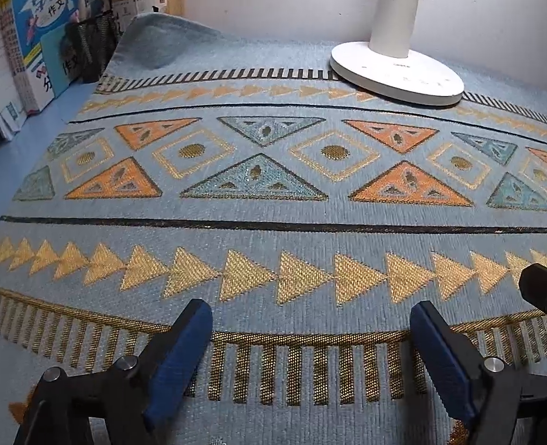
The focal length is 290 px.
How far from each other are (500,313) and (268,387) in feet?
0.382

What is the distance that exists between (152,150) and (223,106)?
0.238 ft

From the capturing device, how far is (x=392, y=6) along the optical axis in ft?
0.757

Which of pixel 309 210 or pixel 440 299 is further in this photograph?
pixel 309 210

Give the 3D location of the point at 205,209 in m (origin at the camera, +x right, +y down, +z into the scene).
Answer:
(-0.037, -0.007, 0.157)

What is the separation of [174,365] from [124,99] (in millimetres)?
277

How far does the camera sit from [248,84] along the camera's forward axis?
25.3 cm

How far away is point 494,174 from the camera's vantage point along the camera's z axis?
0.567 feet

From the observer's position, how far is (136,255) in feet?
0.458

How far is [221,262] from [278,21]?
335 mm

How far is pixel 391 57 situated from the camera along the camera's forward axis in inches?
10.78

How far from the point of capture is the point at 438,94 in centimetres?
21.9

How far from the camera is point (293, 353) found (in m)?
0.108

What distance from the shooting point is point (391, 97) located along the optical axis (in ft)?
0.778

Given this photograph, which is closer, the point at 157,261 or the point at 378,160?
the point at 157,261

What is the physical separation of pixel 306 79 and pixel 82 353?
0.915 feet

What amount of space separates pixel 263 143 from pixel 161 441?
0.587 ft

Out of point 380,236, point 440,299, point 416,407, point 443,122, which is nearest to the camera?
point 416,407

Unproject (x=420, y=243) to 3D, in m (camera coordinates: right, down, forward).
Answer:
(0.076, 0.011, 0.138)

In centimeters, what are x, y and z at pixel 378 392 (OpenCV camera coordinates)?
(3.9, 6.6, 9.5)

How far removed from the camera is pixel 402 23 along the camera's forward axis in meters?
0.241

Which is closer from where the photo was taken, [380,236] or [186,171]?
[380,236]

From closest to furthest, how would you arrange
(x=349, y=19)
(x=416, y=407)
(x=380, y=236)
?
(x=416, y=407) < (x=380, y=236) < (x=349, y=19)
